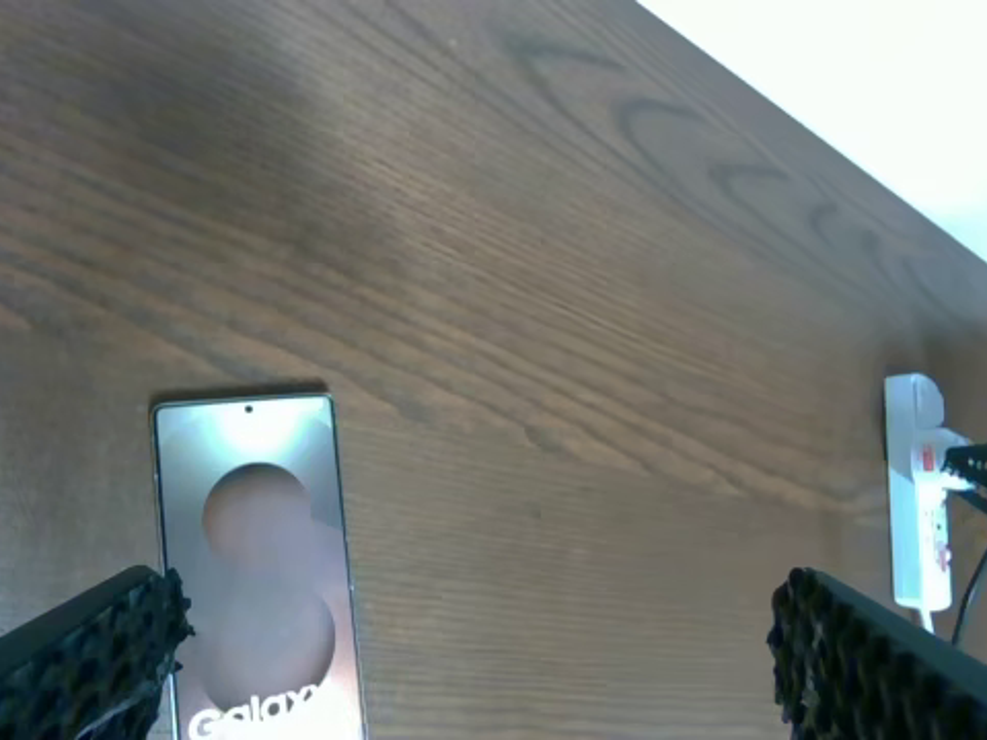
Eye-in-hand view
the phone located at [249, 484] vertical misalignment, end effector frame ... Down: 9.8 centimeters.
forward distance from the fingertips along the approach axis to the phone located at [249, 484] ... 16.5 centimeters.
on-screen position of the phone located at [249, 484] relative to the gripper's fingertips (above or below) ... Above.
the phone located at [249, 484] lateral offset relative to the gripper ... Left: 9.9 centimeters.
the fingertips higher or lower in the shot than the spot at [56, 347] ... Lower.
